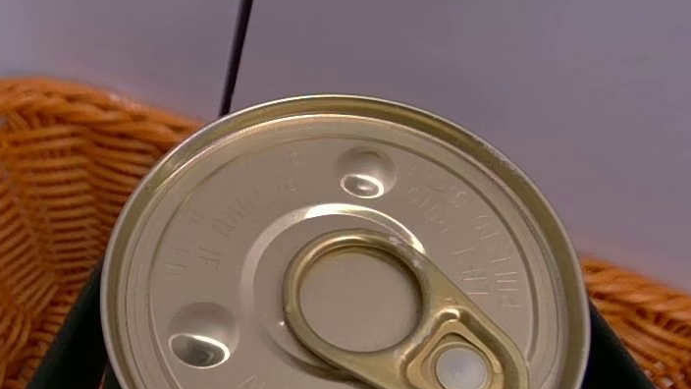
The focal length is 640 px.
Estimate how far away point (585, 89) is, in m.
0.177
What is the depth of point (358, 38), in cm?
18.1
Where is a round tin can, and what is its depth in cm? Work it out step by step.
Position in the image: (335, 231)
Endpoints: (102, 312), (587, 312)
Apparent size = 587 - 102 = 485 px
Physical size ≈ 6.7 cm
Distance = focal length · physical size / apparent size = 640 · 6.7 / 485 = 8.8 cm
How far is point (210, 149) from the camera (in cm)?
9.9
